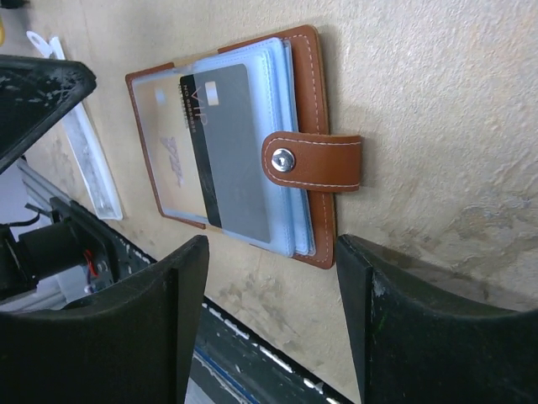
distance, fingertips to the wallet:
0.040 metres
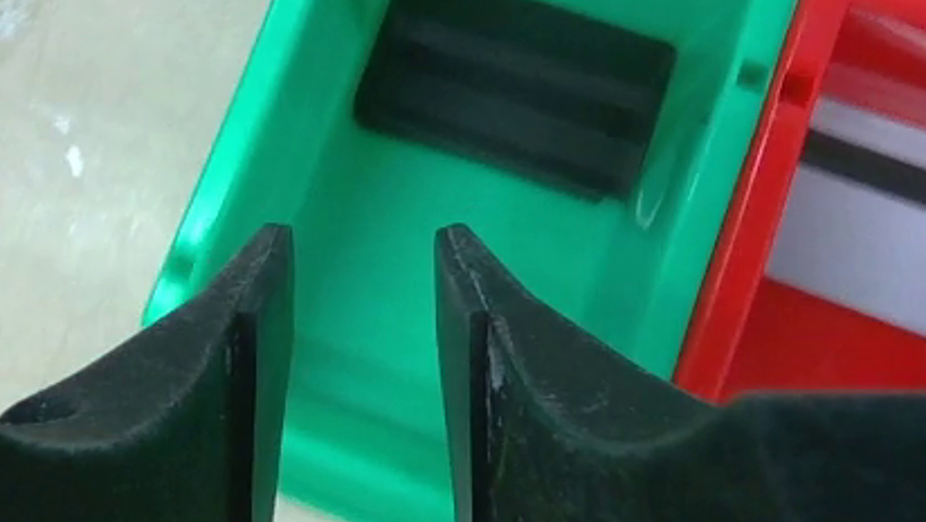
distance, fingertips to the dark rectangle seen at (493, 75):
0.149 metres
